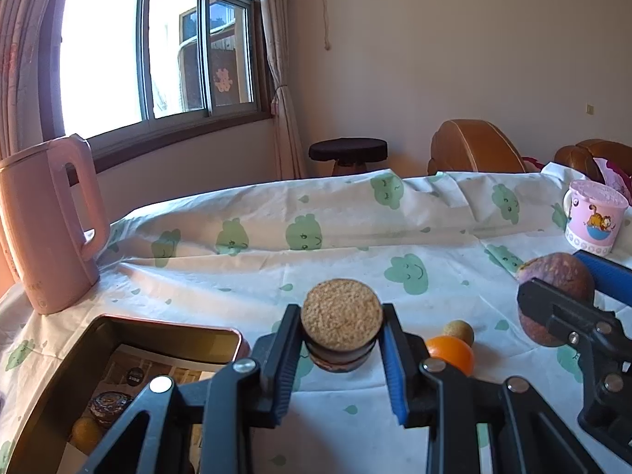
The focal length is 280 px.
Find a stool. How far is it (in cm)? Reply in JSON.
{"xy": [348, 154], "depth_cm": 193.7}
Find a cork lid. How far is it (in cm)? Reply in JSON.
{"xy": [341, 321], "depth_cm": 10.3}
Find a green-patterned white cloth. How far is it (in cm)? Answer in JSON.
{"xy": [348, 239], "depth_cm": 33.9}
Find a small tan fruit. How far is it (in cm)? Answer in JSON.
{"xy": [459, 331], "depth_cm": 18.1}
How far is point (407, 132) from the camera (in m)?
2.258
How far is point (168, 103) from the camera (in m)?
1.239
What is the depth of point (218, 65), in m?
1.571
